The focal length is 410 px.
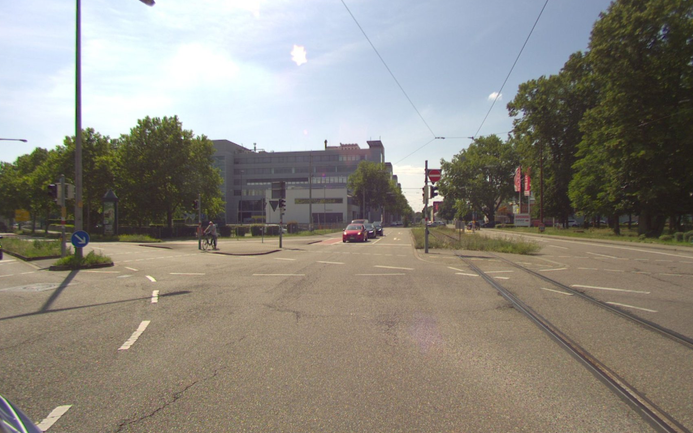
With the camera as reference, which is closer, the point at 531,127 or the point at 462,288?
the point at 462,288

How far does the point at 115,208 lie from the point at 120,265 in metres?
31.7

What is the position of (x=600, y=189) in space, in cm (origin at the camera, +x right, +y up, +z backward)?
(2482, 259, -4004)

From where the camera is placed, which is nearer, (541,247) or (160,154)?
(541,247)

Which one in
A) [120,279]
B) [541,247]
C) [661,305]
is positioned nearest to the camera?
[661,305]

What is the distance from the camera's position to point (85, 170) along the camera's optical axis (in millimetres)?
46304

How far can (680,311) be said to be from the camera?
6711 millimetres

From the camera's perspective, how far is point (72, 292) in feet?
29.3

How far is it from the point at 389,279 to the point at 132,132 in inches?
2201

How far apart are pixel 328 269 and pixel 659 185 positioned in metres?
35.1

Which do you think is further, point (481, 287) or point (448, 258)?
point (448, 258)

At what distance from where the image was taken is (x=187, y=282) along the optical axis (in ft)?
34.9

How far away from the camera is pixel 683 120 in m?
31.5

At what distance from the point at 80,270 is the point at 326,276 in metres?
8.43

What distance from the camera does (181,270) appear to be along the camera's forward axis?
13213 millimetres

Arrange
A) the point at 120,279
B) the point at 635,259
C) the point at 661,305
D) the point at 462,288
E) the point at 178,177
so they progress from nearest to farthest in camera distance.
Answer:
the point at 661,305 → the point at 462,288 → the point at 120,279 → the point at 635,259 → the point at 178,177

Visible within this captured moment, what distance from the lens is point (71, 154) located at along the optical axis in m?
45.5

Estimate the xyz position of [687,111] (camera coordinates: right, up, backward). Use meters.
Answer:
(25.80, 7.72, -31.19)

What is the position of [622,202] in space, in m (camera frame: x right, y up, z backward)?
(24.89, 1.25, -37.09)

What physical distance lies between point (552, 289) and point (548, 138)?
5721 cm

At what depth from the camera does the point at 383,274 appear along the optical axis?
11636 millimetres

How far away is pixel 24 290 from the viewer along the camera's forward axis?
9470mm

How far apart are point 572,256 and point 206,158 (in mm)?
47758
